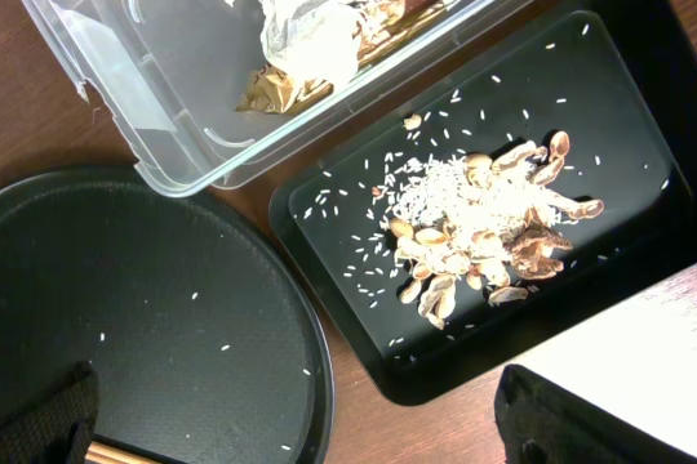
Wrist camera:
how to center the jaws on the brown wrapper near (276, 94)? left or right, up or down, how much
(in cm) 1.3 cm to the left, 3.7 cm up
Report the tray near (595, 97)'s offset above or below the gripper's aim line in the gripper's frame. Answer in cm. 3.6 cm up
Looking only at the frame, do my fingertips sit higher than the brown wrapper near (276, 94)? no
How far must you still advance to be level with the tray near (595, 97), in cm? approximately 23.1 cm
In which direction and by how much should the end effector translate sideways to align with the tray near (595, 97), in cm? 20.8 cm to the right
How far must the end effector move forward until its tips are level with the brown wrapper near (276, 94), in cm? approximately 22.3 cm
